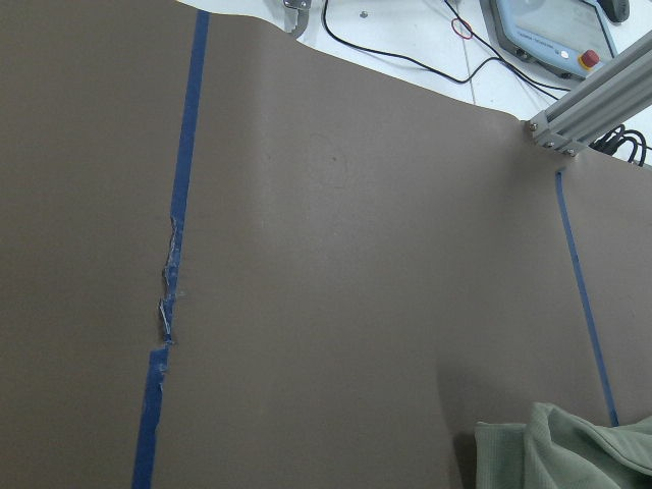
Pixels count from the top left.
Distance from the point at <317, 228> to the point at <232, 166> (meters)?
Roughly 0.079 meters in a straight line.
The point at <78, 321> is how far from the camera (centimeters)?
It's roughly 27.2 centimeters from the lens.
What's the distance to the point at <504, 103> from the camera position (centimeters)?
Maybe 73.3 centimeters.
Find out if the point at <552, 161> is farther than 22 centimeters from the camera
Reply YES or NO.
YES
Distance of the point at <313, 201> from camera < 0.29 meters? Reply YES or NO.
NO
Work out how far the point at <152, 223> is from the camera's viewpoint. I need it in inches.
About 12.3 inches.
